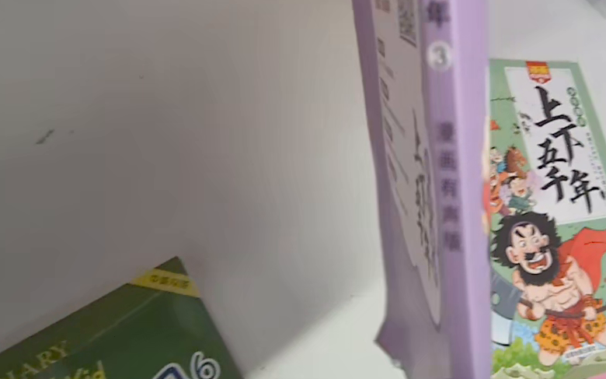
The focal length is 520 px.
| camera range to the spot at pixel 224,110 (inches) | 14.5 |
| camera depth of the spot at pixel 17,23 (inches) | 14.5 |
| distance between the spot at pixel 543,289 and the spot at pixel 23,338 (inches) | 11.6 |
| depth to the spot at pixel 81,254 (inches) | 12.9 |
